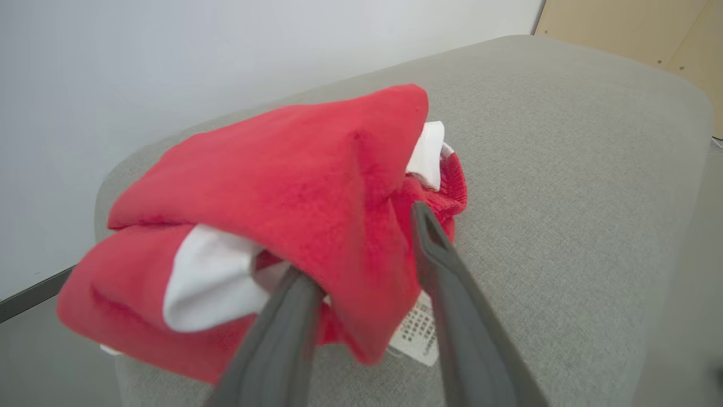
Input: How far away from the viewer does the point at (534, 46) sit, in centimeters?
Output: 54.9 cm
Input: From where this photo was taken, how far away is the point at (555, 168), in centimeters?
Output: 27.9 cm
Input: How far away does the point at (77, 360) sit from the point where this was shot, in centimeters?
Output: 39.2 cm
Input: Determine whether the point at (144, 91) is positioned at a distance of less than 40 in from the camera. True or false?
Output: True
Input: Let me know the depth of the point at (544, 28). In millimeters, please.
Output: 964 mm
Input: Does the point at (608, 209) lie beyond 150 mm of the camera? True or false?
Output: True
